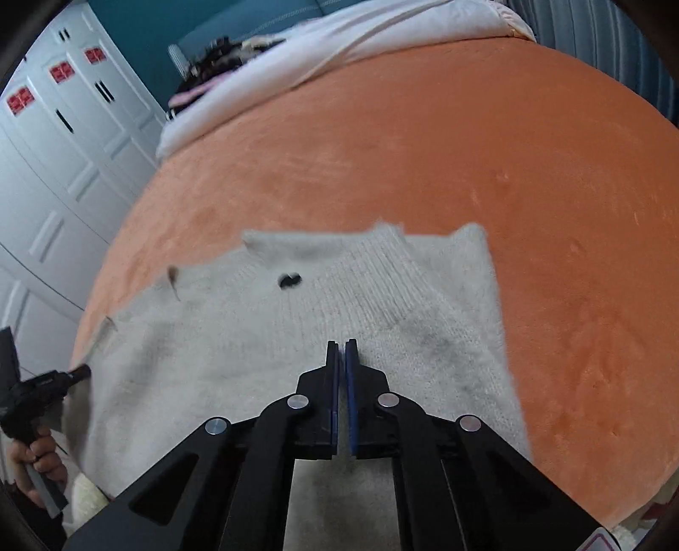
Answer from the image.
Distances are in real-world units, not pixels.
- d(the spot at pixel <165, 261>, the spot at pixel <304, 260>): 10.7 inches
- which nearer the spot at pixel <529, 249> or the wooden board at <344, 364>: not in frame
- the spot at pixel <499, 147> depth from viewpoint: 8.7 inches
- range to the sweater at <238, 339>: 7.5 inches
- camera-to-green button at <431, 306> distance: green button not found
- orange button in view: no
